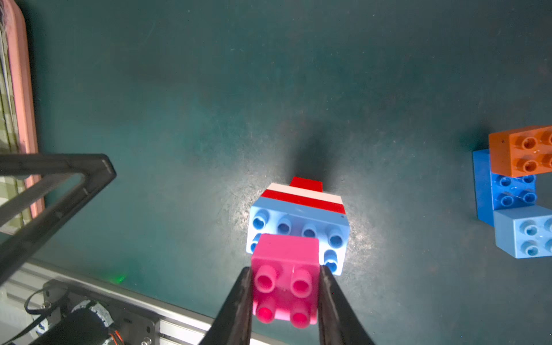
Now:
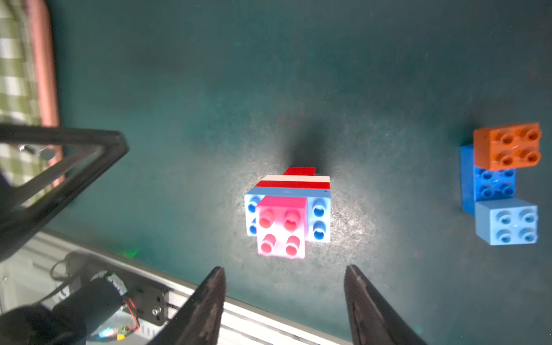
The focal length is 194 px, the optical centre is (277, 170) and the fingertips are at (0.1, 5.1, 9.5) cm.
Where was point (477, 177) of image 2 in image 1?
[495, 184]
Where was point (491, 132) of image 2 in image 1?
[511, 136]
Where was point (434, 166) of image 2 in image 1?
[445, 174]
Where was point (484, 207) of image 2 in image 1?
[505, 217]
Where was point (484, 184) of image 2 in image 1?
[501, 191]
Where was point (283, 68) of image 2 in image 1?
[282, 74]
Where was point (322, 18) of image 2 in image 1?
[321, 21]
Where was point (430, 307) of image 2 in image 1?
[448, 326]
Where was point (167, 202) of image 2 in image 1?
[157, 221]
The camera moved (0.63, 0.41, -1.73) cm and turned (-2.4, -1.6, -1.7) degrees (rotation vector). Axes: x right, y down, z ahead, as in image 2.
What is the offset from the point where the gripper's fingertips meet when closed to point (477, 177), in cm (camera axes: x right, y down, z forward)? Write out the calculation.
Same point in image 1: (495, 184)
Lens distortion: small
With the camera's turn undone = (495, 184) rotated by (2.4, 1.6, 1.7) degrees = (507, 183)
Shift in x = 507 - 477 = 30 px
Pixels from centre = 507 - 277 = 230 px
Depth = (focal length · move right - pixels from centre · move ahead) / shift = (194 · 0.63 - 230 · (-1.73)) / 30 = (122.22 - (-397.9)) / 30 = 520.12 / 30 = 17.3 cm
Right of the camera ≈ 18.0 cm
Down from the camera ≈ 0.6 cm
From the fingertips = (right, down, depth) - fingertips = (18.0, 0.6, 17.3) - (0.1, 5.1, 9.5) = (17.9, -4.5, 7.8) cm
Would the fingertips close on that exact spot? no
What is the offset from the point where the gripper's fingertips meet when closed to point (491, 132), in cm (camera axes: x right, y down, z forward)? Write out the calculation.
Same point in image 1: (511, 136)
Lens distortion: small
With the camera's turn undone = (511, 136) rotated by (2.4, 1.6, 1.7) degrees = (528, 134)
Shift in x = 528 - 491 = 37 px
Pixels from centre = 528 - 277 = 251 px
Depth = (focal length · move right - pixels from centre · move ahead) / shift = (194 · 0.63 - 251 · (-1.73)) / 37 = (122.22 - (-434.23)) / 37 = 556.45 / 37 = 15.0 cm
Right of the camera ≈ 16.7 cm
Down from the camera ≈ -2.7 cm
From the fingertips = (right, down, depth) - fingertips = (16.7, -2.7, 15.0) - (0.1, 5.1, 9.5) = (16.6, -7.8, 5.5) cm
Would the fingertips close on that exact spot? no
